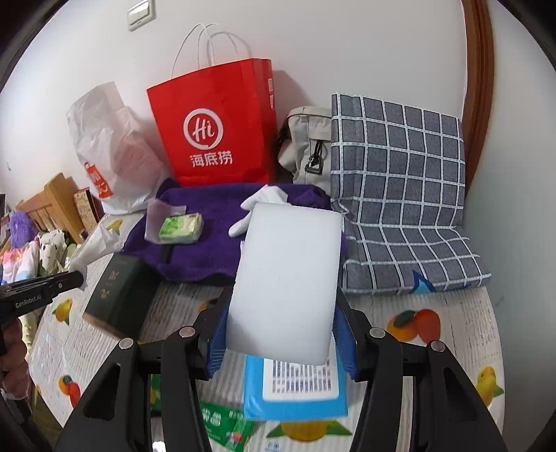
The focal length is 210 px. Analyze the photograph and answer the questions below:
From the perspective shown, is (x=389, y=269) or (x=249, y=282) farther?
(x=389, y=269)

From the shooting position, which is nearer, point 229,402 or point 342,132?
point 229,402

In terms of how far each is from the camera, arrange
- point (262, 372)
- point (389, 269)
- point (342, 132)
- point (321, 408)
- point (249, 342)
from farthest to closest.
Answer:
point (342, 132) > point (389, 269) > point (262, 372) > point (321, 408) > point (249, 342)

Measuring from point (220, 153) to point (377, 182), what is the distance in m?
0.290

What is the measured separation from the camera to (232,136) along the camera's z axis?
0.353 m

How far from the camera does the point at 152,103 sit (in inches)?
12.12

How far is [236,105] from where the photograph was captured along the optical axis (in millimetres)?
311

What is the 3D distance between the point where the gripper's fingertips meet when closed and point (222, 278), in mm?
159

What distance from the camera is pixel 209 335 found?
0.073 metres

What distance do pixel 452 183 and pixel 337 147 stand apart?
228 millimetres

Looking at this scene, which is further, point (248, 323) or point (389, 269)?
point (389, 269)

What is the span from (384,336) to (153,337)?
292 mm

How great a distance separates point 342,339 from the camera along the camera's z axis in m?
0.084

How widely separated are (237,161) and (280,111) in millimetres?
159

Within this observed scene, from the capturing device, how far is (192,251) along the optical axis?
33.4cm

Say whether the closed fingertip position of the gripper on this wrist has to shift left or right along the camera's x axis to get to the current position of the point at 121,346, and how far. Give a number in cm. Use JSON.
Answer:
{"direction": "left", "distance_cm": 6.3}

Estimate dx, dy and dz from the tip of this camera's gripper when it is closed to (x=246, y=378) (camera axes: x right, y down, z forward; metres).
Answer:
(-0.033, 0.087, 0.027)

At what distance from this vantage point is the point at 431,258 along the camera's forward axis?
0.870 ft

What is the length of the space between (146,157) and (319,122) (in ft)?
1.236

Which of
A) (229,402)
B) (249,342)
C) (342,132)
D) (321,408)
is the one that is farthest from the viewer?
(342,132)

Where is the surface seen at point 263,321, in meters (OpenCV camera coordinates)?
(-0.009, 0.039, 0.092)

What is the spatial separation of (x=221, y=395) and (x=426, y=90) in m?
0.666

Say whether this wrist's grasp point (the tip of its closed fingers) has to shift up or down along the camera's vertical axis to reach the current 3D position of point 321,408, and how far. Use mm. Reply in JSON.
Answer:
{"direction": "down", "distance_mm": 105}

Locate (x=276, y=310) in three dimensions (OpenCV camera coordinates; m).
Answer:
(-0.003, 0.033, 0.092)

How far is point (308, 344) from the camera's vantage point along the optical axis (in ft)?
0.295

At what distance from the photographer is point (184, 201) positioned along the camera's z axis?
0.423 m

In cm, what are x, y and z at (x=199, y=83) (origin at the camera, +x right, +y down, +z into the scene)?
(-14.5, -26.6, 28.3)
